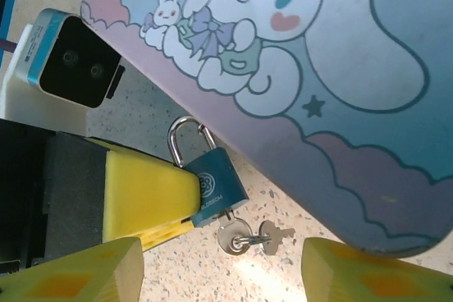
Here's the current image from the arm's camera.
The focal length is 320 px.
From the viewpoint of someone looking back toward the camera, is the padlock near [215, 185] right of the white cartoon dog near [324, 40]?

yes

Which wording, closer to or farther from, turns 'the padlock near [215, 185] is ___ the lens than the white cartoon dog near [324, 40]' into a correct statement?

farther from

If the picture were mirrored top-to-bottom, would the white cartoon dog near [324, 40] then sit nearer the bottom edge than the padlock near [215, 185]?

yes

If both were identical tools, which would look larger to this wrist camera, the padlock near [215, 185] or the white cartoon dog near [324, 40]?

the white cartoon dog

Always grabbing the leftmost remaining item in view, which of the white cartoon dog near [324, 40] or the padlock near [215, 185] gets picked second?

the white cartoon dog

